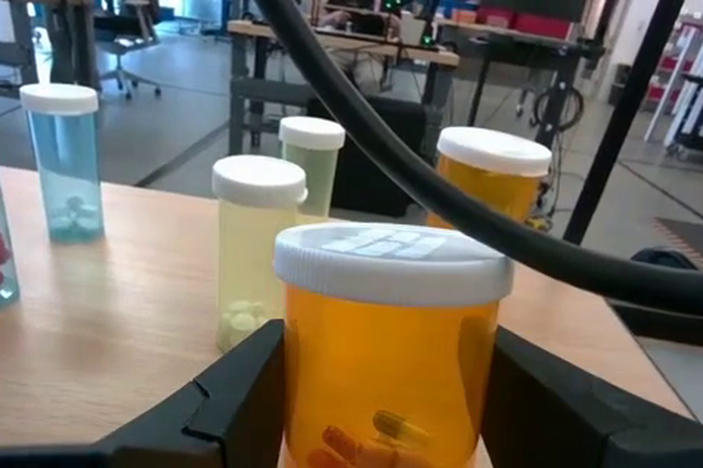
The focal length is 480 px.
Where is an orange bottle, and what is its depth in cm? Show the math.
Location: (389, 387)
Edge pixels: (285, 376), (488, 376)
Size in pixels = 488 − 285 = 203 px
Actual size ≈ 3.6 cm
Distance from the camera = focal length × actual size / size in pixels = 480 × 3.6 / 203 = 8.5 cm
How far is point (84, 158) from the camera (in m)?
0.195
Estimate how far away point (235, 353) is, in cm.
8.7
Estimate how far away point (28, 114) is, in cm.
18.1
